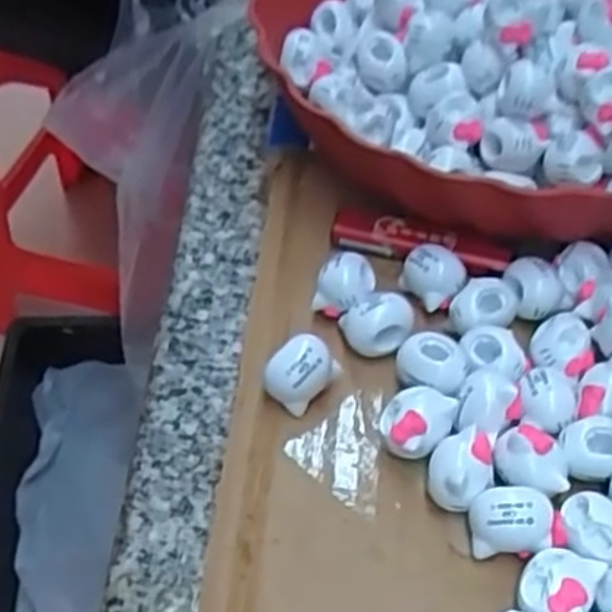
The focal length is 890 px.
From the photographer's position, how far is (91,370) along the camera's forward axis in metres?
1.128

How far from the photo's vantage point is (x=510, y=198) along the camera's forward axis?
328mm

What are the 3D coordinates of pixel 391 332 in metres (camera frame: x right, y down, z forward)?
(0.031, 0.011, 0.328)

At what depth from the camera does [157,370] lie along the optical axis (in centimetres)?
34.4

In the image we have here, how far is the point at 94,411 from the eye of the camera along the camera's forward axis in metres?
1.142

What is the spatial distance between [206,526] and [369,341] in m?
0.091

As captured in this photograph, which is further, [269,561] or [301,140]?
[301,140]

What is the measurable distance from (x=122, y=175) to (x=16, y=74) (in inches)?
18.15

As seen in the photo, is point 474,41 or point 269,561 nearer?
point 269,561

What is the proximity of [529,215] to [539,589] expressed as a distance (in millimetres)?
144

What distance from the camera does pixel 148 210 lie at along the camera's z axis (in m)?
0.630

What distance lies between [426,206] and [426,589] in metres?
0.154

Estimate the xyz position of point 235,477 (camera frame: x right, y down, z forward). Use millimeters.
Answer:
(-24, 59, 301)

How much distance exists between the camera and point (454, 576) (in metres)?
0.278

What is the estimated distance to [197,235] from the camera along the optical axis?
392 mm

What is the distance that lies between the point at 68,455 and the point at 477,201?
0.916 metres

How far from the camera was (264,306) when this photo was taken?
36.3cm

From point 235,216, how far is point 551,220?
0.449 feet

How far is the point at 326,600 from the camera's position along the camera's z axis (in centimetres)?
27.2

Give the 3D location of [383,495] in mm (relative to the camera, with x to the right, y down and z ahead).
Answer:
(27, 65, 297)
